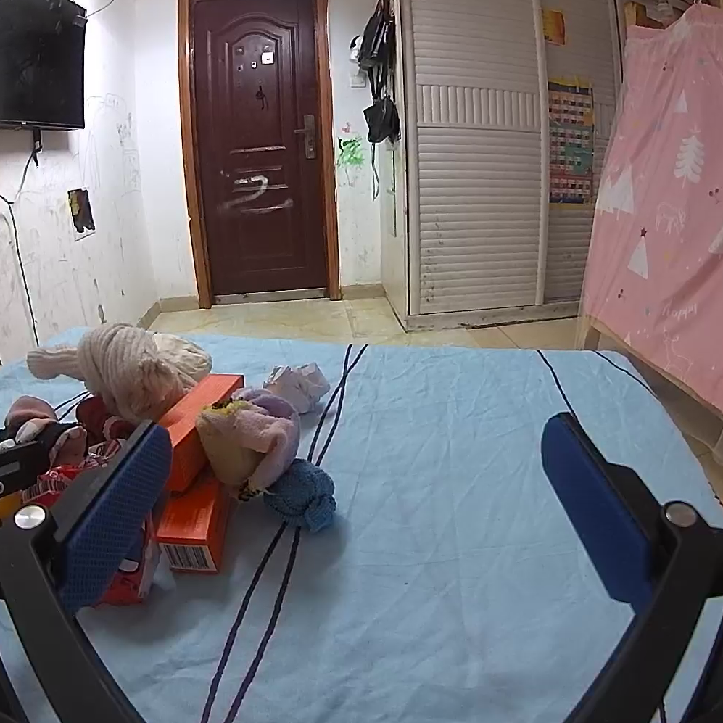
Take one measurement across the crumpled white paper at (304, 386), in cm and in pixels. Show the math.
Real size ≈ 3.8 cm
Edges: (277, 366), (320, 399)
Size in pixels = sqrt((320 - 277)^2 + (399 - 366)^2) = 54 px
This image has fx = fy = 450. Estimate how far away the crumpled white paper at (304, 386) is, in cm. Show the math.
Distance from the camera = focal length * real size / size in pixels = 450 * 3.8 / 54 = 31.7 cm
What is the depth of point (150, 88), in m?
2.277
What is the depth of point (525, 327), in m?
2.266
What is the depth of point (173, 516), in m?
0.169
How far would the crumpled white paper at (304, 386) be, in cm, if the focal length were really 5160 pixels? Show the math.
Distance from the camera = focal length * real size / size in pixels = 5160 * 3.8 / 54 = 363.1 cm
